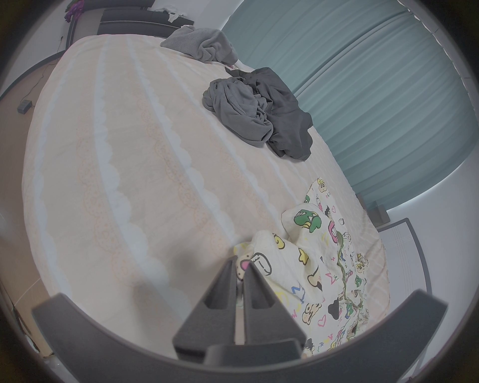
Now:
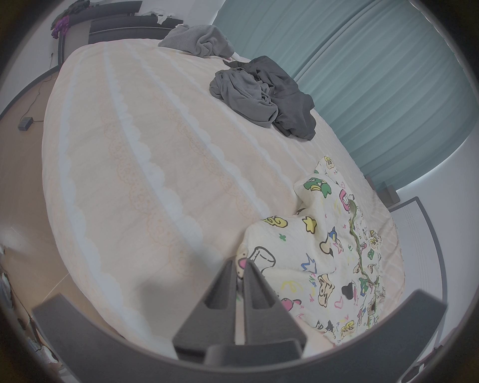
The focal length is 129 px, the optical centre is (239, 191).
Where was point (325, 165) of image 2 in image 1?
[317, 189]
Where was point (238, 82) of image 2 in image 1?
[233, 96]
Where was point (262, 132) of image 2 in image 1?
[253, 152]
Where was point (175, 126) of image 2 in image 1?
[152, 145]
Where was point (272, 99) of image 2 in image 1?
[269, 116]
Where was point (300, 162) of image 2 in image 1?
[291, 187]
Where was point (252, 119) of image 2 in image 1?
[243, 137]
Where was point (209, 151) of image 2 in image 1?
[186, 178]
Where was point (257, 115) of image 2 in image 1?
[249, 134]
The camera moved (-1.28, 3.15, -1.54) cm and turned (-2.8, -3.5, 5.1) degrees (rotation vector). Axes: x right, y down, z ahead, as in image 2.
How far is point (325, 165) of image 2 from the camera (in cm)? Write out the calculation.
Same point in image 1: (317, 189)
Lens distortion: too large to triangulate
Estimated depth ≈ 31.8 cm
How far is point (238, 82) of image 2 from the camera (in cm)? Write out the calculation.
Same point in image 1: (233, 96)
Lens distortion: too large to triangulate
Estimated depth ≈ 19.6 cm
